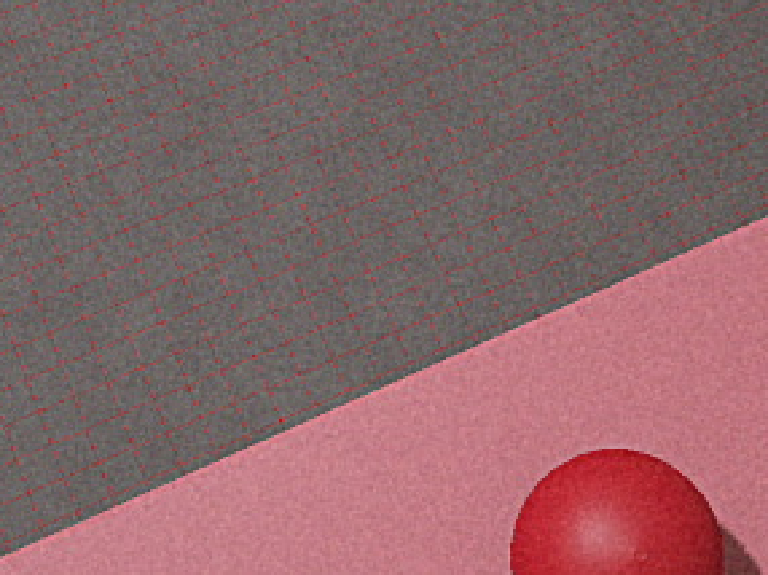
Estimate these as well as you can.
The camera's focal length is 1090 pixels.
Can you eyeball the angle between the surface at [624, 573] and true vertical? 79 degrees.
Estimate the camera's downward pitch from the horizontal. 76 degrees.
